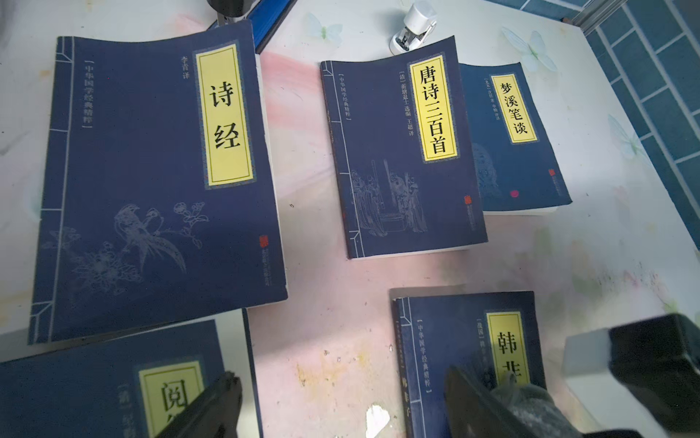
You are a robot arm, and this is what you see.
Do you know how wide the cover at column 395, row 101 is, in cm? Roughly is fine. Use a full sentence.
The true width of the cover at column 395, row 101 is 12 cm.
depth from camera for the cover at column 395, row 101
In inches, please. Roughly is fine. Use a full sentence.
The range from the camera to the cover at column 395, row 101 is 9 in.
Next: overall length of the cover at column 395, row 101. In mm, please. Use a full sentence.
The physical length of the cover at column 395, row 101 comes to roughly 176 mm.
